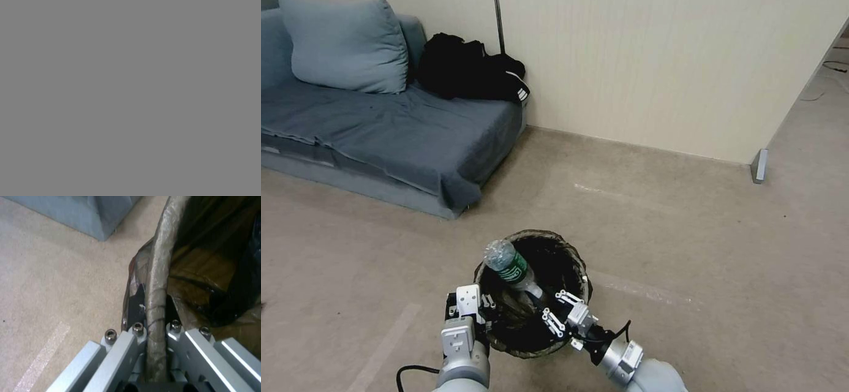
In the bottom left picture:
- farther from camera (the spot at pixel (55, 282) vs the spot at pixel (7, 249)): The spot at pixel (7, 249)
- 3D dist the spot at pixel (43, 305) to the spot at pixel (100, 314): 22.5 cm
- viewer distance to the spot at pixel (100, 314): 47.2 cm
- the spot at pixel (57, 295) ↔ the spot at pixel (105, 271) distance: 19.9 cm
- depth of the spot at pixel (105, 271): 56.3 cm
- straight-line distance the spot at pixel (7, 249) to the spot at pixel (55, 282): 34.6 cm
